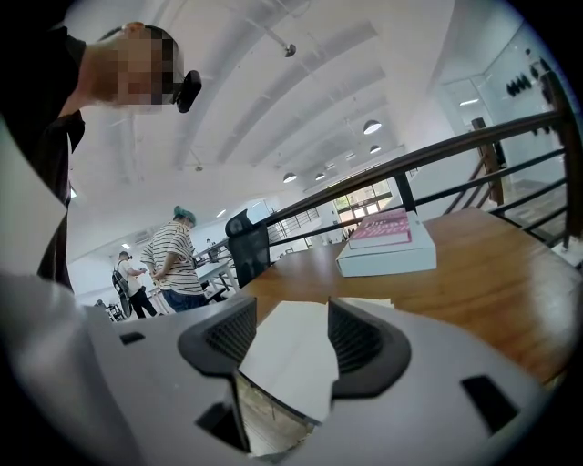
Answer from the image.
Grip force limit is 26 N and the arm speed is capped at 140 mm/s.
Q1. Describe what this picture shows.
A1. A fisheye view from a gripper shows its two dark fingers near white paper on a wooden table, with a pink-and-white book-like stack, a dark railing and several people in a large white room.

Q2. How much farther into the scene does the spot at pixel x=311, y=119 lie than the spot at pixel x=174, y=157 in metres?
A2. 0.87 m

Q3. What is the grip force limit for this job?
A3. The grip force limit is 26 N.

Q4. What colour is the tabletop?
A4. The tabletop is brown.

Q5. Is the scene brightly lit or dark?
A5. The scene is brightly lit, apart from the black corners around the fisheye view.

